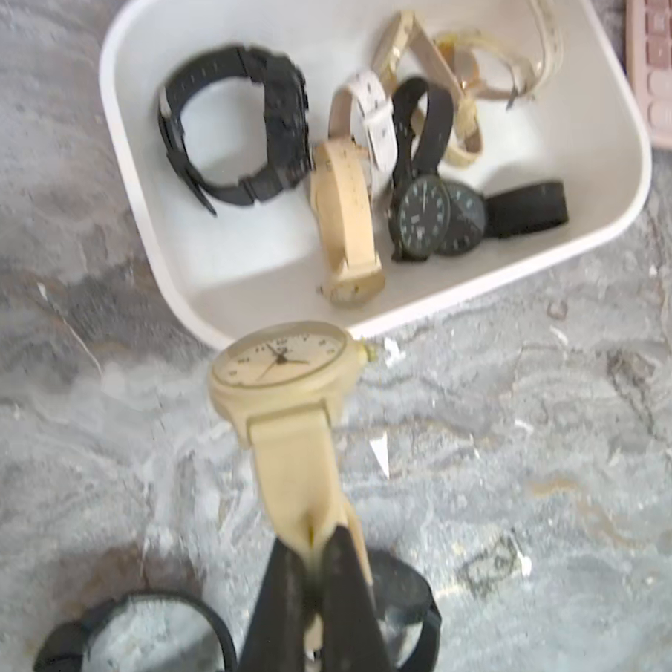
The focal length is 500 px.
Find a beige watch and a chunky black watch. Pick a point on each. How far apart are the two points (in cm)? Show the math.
Beige watch: at (339, 180), depth ~ 22.4 cm
Chunky black watch: at (255, 63), depth ~ 24.5 cm
Gap across the image ~ 7.0 cm
Depth gap = 24.5 - 22.4 = 2.1 cm
Straight-line distance = sqrt(gap across the image**2 + depth gap**2) = sqrt(7.0**2 + 2.1**2) = 7.3 cm
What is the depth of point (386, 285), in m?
0.252
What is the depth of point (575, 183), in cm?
27.2
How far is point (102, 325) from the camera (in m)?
0.240
